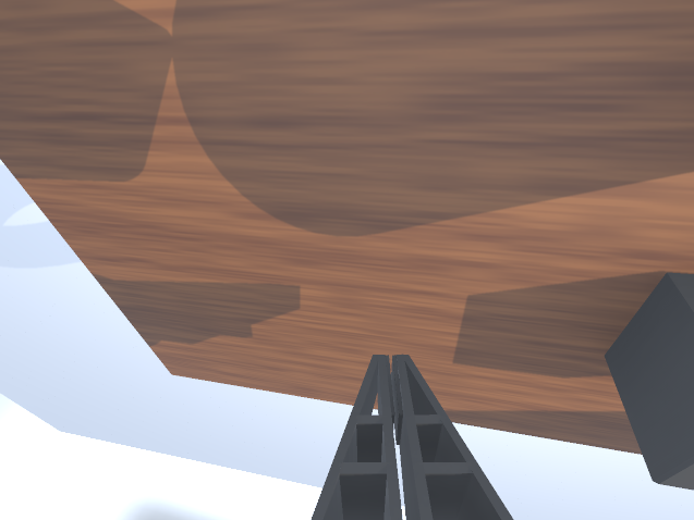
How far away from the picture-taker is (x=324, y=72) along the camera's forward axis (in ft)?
0.275

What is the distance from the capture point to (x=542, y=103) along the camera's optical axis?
0.078 meters

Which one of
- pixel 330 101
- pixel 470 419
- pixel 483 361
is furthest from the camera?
pixel 470 419

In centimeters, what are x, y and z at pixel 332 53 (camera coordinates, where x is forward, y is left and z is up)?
(8.1, 0.3, 4.8)

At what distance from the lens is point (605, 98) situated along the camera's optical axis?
75 millimetres

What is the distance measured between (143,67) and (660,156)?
0.434 ft

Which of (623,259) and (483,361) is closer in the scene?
(623,259)

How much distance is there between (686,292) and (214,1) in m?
0.143

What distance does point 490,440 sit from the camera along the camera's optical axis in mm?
2213

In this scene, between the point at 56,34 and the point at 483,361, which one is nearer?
the point at 56,34

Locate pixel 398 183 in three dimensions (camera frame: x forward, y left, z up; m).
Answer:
(0.099, -0.015, 0.022)

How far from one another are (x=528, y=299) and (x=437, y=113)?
7.4 cm

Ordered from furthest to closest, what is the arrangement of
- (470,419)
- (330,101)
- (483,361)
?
1. (470,419)
2. (483,361)
3. (330,101)

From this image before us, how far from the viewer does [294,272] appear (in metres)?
0.135

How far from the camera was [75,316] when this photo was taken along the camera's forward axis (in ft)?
7.320

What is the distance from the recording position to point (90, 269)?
163mm

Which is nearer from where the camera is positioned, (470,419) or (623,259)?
(623,259)

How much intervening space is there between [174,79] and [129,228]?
0.231 ft

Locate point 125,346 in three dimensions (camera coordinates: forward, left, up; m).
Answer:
(2.387, 1.519, -0.597)

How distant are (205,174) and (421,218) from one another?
0.232 ft

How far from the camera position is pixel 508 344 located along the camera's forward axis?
0.137 meters

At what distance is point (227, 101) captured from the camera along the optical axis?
9.4 cm

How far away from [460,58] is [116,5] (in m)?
0.083
